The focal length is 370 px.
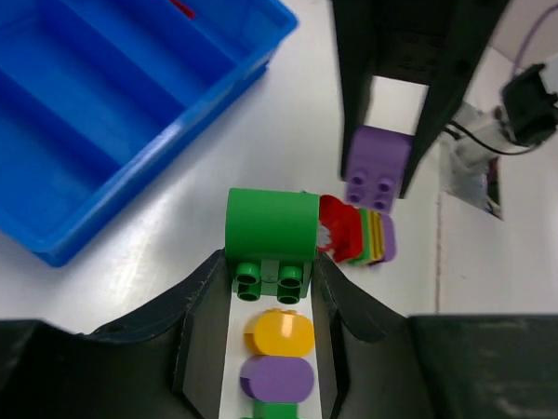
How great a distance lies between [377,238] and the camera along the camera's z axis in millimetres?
417

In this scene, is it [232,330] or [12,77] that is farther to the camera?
[232,330]

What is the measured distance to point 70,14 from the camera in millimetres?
328

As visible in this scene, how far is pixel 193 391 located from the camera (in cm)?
8.6

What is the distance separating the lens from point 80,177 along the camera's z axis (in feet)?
1.095

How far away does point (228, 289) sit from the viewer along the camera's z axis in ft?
0.437

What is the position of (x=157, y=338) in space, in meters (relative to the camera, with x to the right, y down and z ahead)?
(-0.022, 0.023, 0.065)

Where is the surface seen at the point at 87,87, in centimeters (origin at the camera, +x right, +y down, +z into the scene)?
(-18.9, -12.1, 36.4)

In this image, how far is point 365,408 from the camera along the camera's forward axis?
6.0 centimetres

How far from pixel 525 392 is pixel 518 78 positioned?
56.0 centimetres

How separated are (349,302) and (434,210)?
47.5cm

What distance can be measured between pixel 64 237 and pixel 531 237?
0.655 meters

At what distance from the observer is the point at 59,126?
30.3 cm

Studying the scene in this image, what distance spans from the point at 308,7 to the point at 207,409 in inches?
22.79

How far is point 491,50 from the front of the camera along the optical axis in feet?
2.398

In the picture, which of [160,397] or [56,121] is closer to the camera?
[160,397]

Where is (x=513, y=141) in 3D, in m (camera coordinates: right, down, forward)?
(0.329, -0.094, 0.499)

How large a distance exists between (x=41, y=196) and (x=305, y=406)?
30.9 centimetres

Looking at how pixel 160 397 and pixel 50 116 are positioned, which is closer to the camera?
pixel 160 397

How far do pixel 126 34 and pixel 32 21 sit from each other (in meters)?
0.084

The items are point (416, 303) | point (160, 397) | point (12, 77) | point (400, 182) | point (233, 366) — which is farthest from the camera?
point (416, 303)

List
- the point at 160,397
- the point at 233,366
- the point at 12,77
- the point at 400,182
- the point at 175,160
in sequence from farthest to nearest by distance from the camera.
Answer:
the point at 175,160 → the point at 233,366 → the point at 12,77 → the point at 400,182 → the point at 160,397

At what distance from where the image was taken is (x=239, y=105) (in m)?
0.438
